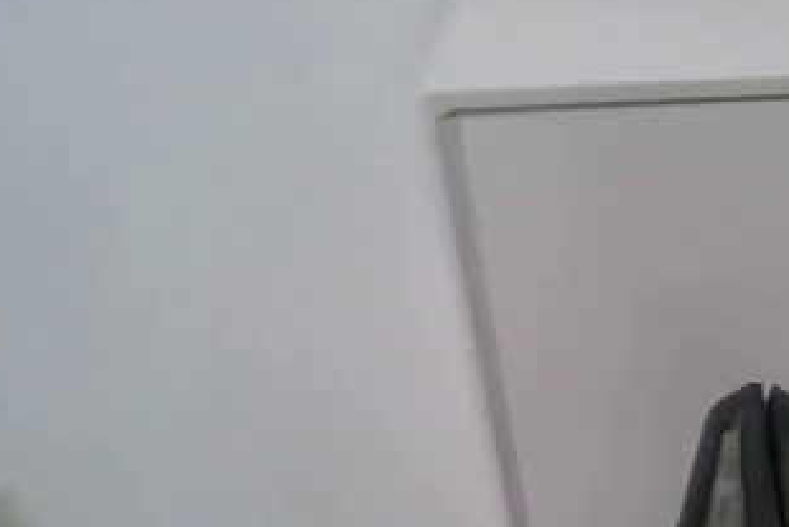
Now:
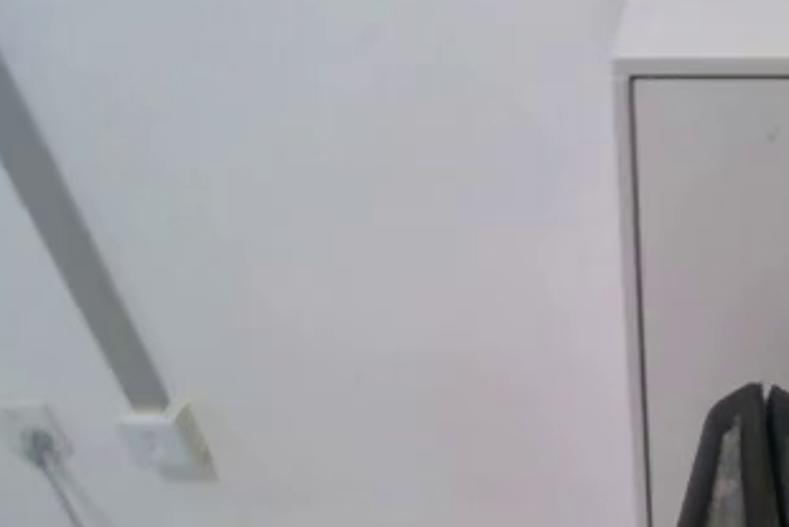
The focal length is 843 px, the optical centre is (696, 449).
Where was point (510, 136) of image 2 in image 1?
[341, 170]
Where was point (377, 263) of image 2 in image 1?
[206, 317]
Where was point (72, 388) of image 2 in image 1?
out of view
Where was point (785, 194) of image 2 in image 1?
[635, 228]
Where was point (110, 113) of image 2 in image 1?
out of view
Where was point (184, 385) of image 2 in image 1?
out of view
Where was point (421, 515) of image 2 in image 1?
out of view
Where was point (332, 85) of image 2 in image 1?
[126, 123]
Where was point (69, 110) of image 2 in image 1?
out of view
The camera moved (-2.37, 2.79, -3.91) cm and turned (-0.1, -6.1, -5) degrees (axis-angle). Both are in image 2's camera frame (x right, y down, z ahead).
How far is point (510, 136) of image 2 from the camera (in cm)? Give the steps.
Same point in image 1: (341, 170)
Lens distortion: small
Corrected for the turn = (341, 170) rotated by (0.1, 6.1, 5) degrees = (467, 153)
Shift in x = 467 − 510 = -43 px
Pixels from centre = 467 − 696 = -229 px
Depth = (focal length × move right − pixels from centre × move ahead) / shift = (843 × (-2.37) − (-229) × (-3.91)) / (-43) = (-1997.91 − 895.39) / (-43) = -2893.3 / (-43) = 67.3 cm
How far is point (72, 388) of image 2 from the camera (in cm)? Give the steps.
Same point in image 1: out of view, so can't triangulate
Depth ≈ 81.8 cm
